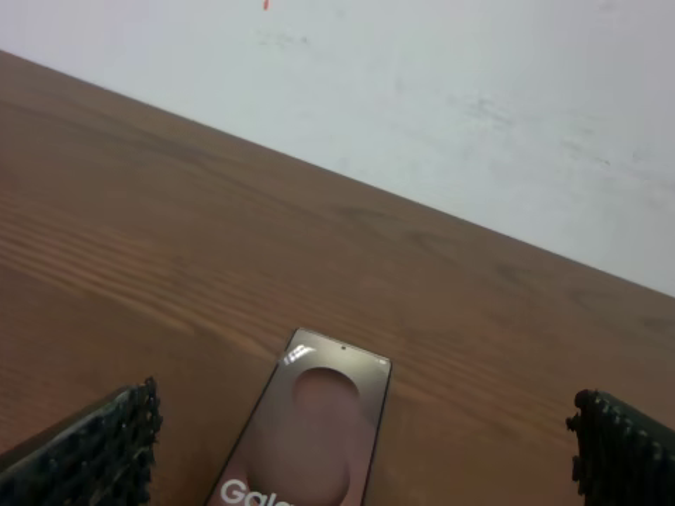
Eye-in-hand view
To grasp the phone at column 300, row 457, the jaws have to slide left.
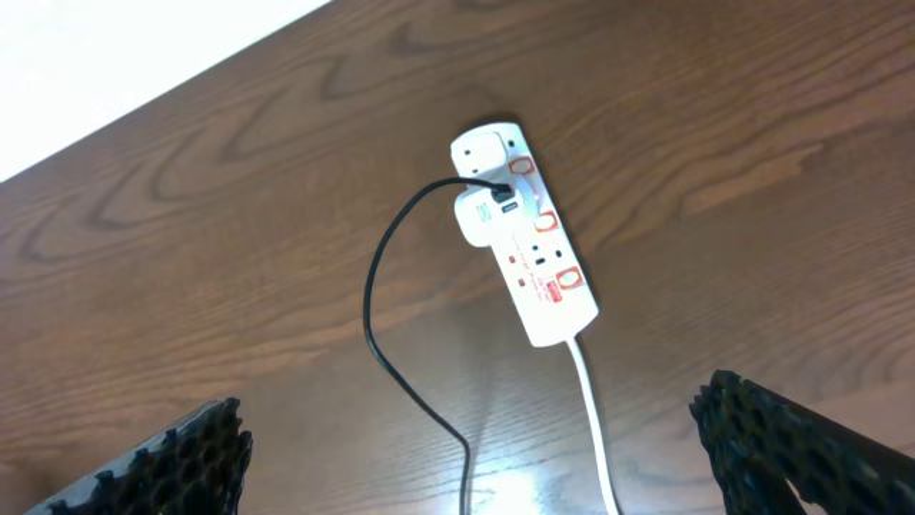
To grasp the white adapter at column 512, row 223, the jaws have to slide right.
